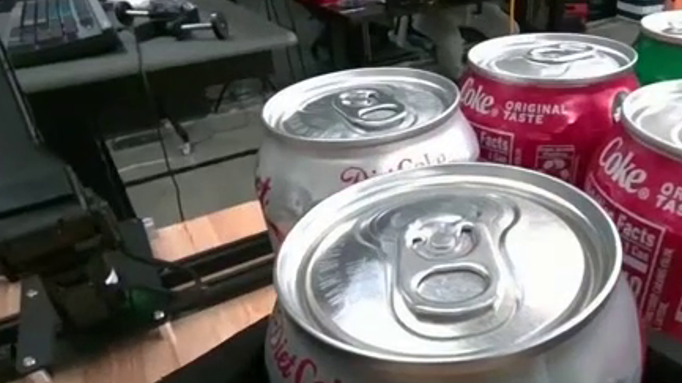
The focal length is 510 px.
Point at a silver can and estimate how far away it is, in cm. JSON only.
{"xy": [454, 344], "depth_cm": 6.9}
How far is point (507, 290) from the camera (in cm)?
7.5
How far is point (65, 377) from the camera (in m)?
0.45
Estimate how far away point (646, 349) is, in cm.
8.9
